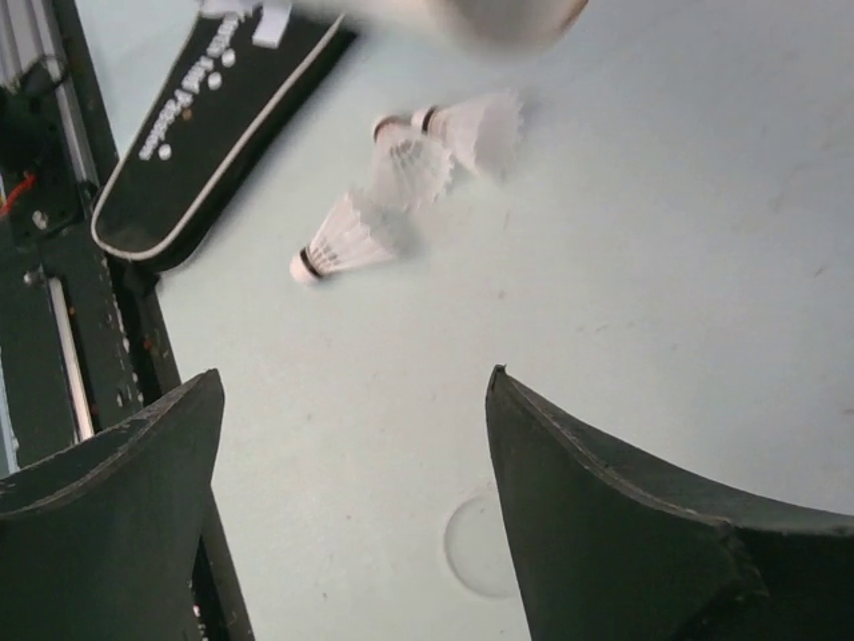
(1) lateral delta fingertips to the white shuttlecock at column 477, row 126
(A) right 84 millimetres (B) left 84 millimetres
Solution: (A)
(2) teleop check: sideways distance from claw to the black bag at column 246, row 76?
(A) left 92 millimetres (B) right 92 millimetres
Solution: (A)
(3) Is the black bag at column 246, row 76 beyond where the jaws end up after a 900 millimetres advance along their pointing direction?
(A) Yes (B) No
Solution: (B)
(4) How much more must the gripper move forward for its fingers to be level with the white shuttlecock at column 477, row 126?
(A) 573 millimetres (B) 270 millimetres (C) 393 millimetres (D) 835 millimetres
Solution: (B)
